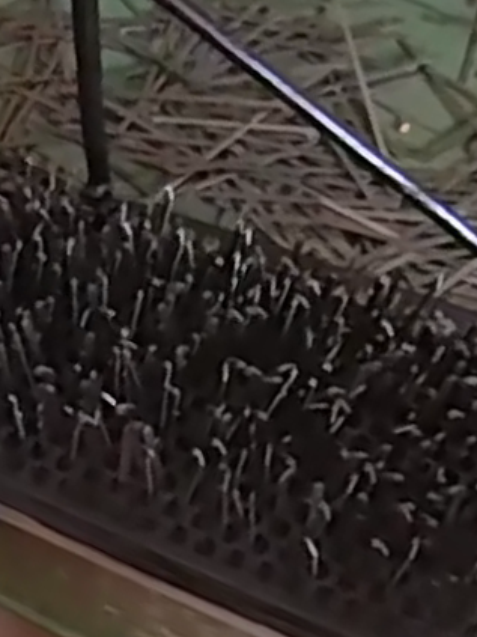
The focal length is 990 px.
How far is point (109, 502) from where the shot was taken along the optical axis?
0.40 meters

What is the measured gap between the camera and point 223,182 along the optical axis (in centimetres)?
55.3

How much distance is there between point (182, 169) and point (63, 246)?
0.569 ft

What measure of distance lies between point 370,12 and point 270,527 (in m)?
0.36

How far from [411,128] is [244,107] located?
0.10 m

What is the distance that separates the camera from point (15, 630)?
3.365ft

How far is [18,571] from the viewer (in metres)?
0.45

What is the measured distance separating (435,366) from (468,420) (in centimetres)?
2.2

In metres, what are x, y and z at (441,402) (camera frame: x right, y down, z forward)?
(0.074, 0.030, 0.376)

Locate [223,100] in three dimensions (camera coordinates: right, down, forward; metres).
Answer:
(-0.009, -0.128, 0.575)

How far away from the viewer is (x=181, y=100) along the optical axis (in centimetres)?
58.0

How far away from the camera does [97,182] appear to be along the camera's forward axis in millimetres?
448

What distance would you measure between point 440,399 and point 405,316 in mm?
33

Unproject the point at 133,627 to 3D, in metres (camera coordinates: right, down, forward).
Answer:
(-0.048, 0.136, 0.453)

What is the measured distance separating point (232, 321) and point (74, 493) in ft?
0.31

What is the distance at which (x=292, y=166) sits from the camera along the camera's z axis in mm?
559

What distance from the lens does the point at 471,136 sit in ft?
1.90

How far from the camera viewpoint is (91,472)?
0.40m
